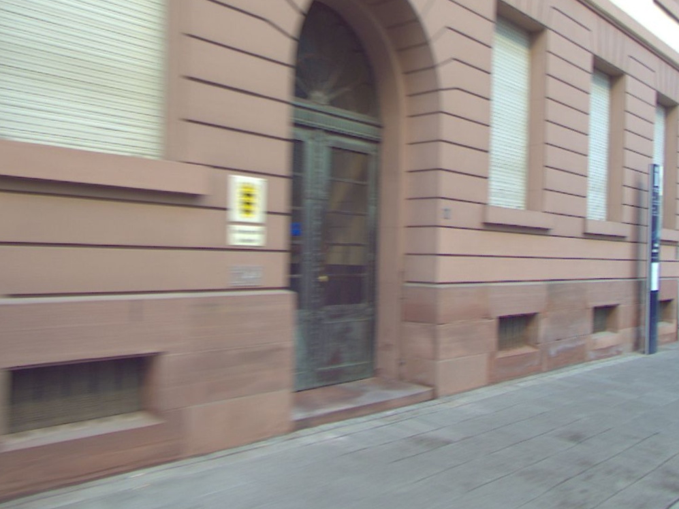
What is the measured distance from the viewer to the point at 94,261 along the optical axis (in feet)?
12.7

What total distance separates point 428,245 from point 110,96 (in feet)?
11.8

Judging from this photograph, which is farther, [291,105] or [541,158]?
[541,158]

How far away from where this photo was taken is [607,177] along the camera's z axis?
10.5 m

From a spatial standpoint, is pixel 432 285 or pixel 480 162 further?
pixel 480 162

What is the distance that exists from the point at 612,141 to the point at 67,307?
29.9 feet

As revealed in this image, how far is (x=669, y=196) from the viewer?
12.7 meters

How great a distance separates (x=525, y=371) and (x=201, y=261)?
482 cm

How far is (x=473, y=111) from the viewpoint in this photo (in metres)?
7.11

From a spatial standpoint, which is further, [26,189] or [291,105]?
[291,105]

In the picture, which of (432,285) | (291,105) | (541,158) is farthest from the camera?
(541,158)

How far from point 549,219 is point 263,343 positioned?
482 cm

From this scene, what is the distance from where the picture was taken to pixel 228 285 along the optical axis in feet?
15.4

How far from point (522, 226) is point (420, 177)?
176 cm

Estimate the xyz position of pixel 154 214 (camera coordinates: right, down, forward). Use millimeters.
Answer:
(-1172, -247, 4181)

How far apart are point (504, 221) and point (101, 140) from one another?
483 cm

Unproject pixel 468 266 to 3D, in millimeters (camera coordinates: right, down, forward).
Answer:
(1307, 120, 7104)

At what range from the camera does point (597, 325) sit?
10210 millimetres

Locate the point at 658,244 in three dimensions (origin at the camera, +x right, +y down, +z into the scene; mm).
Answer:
(4757, -140, 10641)

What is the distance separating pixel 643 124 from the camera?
1103 cm

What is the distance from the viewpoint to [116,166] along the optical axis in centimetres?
392

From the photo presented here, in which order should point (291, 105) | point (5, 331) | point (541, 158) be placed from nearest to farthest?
1. point (5, 331)
2. point (291, 105)
3. point (541, 158)

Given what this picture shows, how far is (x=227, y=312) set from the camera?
4587 millimetres
